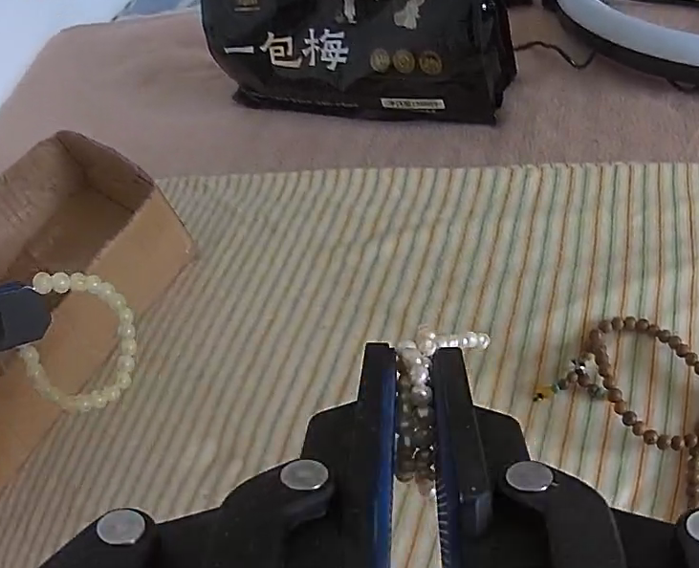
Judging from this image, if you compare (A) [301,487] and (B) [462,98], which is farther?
(B) [462,98]

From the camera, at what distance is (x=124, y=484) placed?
0.300 m

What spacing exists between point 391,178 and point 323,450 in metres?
0.303

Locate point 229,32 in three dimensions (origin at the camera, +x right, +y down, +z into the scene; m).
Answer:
(-0.098, -0.195, 0.429)

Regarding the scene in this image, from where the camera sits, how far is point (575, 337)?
0.903 ft

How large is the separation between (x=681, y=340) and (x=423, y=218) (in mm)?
167

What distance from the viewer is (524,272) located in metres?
0.307

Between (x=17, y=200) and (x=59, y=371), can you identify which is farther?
(x=17, y=200)

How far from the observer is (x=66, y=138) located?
0.419 metres

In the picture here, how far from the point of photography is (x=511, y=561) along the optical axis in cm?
6.6

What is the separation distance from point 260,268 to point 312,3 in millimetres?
195

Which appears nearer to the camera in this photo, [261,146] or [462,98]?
[462,98]

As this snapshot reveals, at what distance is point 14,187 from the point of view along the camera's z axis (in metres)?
0.419

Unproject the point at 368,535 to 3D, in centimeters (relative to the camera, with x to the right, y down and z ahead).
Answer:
(0.2, 3.2, 7.1)

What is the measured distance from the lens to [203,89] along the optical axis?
520 millimetres

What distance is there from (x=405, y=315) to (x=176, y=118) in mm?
311

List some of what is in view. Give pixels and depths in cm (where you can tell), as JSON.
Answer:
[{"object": "ring light", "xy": [694, 12]}, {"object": "bracelet", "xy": [101, 346]}, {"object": "white pearl strand", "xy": [427, 341]}, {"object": "box", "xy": [148, 251], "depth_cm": 35.1}]

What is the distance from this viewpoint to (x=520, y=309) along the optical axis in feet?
0.963
